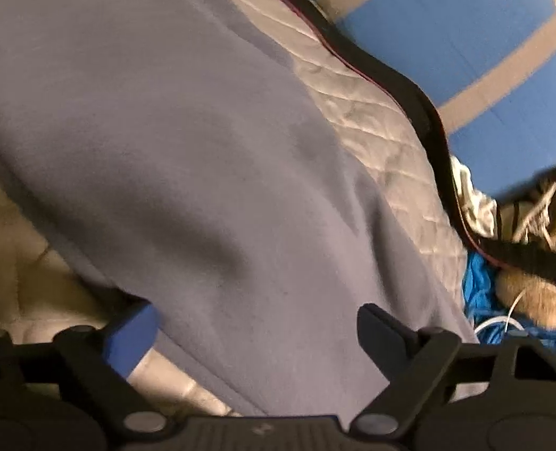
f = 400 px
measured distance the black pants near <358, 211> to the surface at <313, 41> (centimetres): not found
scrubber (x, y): scrubber not visible
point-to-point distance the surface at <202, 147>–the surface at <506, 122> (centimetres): 49.1
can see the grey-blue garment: yes
